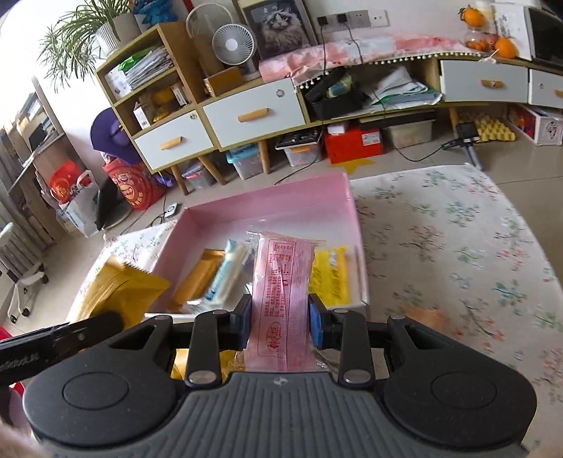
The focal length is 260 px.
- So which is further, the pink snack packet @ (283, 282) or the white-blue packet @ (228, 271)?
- The white-blue packet.
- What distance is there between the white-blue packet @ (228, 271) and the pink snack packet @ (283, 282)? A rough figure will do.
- 170 millimetres.
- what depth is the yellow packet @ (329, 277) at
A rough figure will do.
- 248 millimetres.
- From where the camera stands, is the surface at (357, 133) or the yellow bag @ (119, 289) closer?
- The yellow bag @ (119, 289).
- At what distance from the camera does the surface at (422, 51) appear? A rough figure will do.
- 656 millimetres.
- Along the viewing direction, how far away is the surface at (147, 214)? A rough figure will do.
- 1314 millimetres.
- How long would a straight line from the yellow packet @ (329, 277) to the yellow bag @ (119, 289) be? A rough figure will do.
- 187 millimetres.
